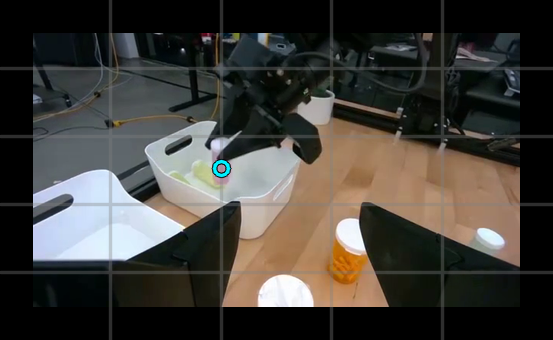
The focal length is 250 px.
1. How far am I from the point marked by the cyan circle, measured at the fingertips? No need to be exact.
23 centimeters in a straight line.
